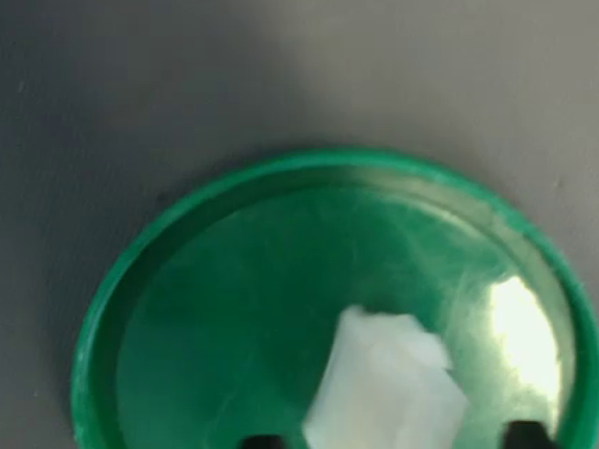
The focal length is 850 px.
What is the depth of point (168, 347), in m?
0.14
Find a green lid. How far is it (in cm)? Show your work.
Position in the image: (206, 336)
Opposite edges: (91, 305), (595, 440)
Span in pixels = √((595 - 91)² + (440 - 305)²) = 522 px
True span ≈ 8.7 cm
Depth = focal length · true span / span in pixels = 850 · 8.7 / 522 = 14.2 cm
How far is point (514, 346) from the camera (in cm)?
14.1
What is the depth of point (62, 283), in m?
0.14
